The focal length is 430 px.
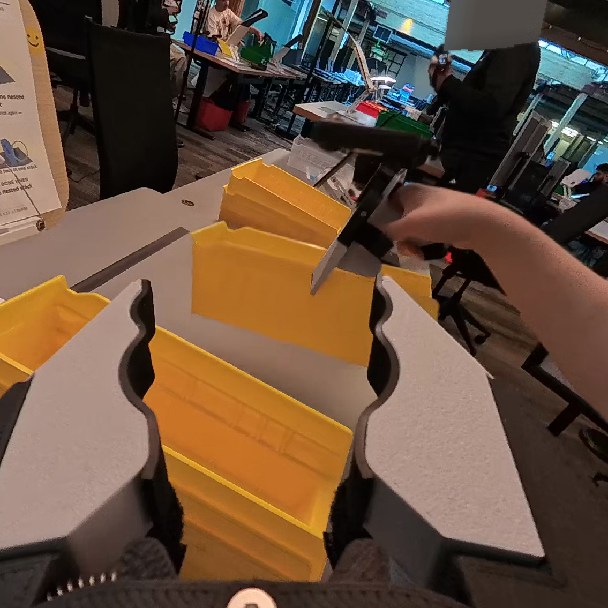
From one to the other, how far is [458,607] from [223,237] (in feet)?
1.806

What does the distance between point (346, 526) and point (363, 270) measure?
24.7 centimetres

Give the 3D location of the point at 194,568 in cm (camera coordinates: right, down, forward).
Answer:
(-8.2, 19.4, 30.4)

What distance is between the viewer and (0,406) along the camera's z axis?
0.256 ft

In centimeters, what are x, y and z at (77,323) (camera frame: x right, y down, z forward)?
(-20.4, 1.7, 36.7)

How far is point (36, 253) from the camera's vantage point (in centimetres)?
61.7

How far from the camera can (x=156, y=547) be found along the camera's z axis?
58 mm

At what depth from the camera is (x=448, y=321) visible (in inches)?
114.48

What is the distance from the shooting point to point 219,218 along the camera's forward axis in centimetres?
103.5

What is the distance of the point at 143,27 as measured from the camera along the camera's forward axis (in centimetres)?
310.8

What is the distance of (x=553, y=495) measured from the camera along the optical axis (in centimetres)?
7.0

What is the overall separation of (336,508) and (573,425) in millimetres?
2553

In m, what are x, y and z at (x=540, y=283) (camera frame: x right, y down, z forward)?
(0.213, -0.018, 0.419)

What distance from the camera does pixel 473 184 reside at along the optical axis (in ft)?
7.734

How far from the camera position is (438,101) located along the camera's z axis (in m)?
2.415
